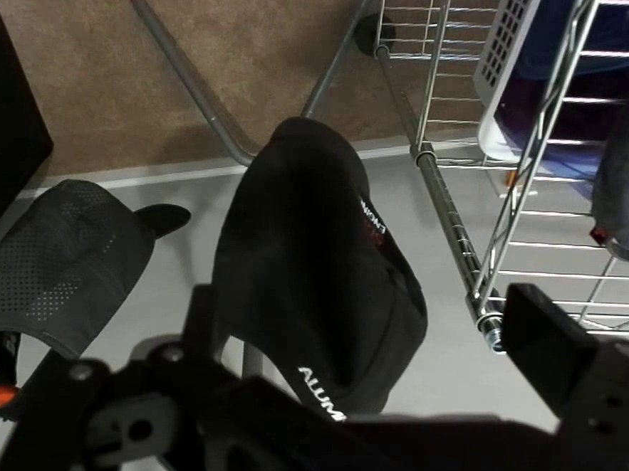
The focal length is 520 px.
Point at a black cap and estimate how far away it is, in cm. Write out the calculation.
Location: (323, 303)
Edges: (228, 213), (425, 329)
Span in pixels = √((425 − 228)² + (329 − 213)²) = 229 px
Real span ≈ 14.2 cm
Distance from the camera = focal length × real span ÷ span in pixels = 520 × 14.2 ÷ 229 = 32.2 cm
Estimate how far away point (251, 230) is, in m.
0.32
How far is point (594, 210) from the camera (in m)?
0.38
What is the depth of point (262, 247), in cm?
31.0
